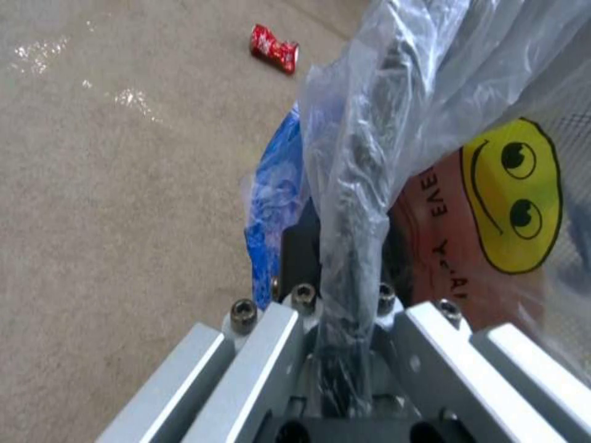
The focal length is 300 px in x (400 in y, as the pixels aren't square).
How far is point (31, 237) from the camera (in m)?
0.374
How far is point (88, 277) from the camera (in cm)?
37.6
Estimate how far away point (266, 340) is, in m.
0.082
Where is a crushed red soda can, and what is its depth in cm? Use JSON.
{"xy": [265, 47], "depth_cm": 74.3}
